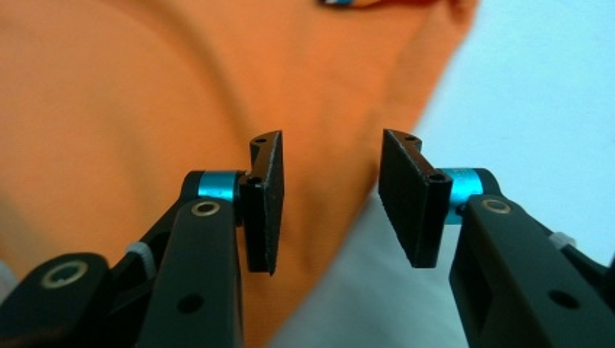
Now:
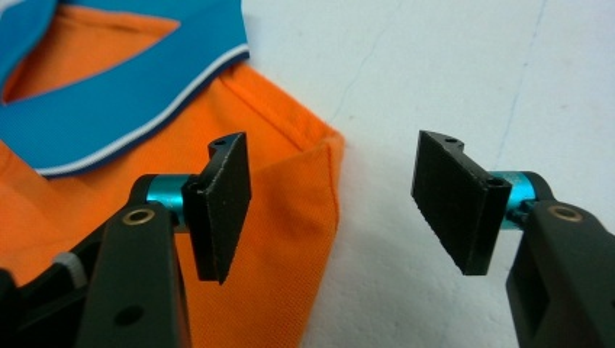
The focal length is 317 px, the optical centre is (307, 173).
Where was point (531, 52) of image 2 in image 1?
out of view
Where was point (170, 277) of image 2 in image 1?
on the gripper
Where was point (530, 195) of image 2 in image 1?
on the gripper
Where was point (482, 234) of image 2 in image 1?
on the gripper
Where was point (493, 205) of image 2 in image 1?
on the gripper
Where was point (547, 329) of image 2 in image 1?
on the gripper
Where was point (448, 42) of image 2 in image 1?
out of view
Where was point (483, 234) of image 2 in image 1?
on the gripper
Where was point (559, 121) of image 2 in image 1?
out of view
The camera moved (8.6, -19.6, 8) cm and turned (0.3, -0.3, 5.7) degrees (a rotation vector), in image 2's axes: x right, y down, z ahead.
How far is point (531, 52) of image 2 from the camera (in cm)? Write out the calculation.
Same point in image 1: out of view, so can't triangulate
Depth by eye ~ 15.3 cm
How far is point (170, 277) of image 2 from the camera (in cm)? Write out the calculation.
Same point in image 1: it moves with the camera, so can't triangulate
Depth by eye ~ 5.4 cm
